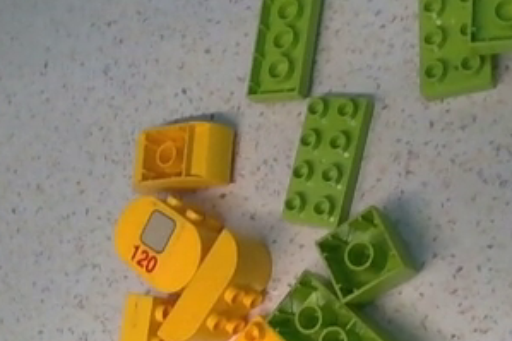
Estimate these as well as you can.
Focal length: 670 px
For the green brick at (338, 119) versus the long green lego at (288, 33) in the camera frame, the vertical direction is down.
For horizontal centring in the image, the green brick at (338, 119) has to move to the left.
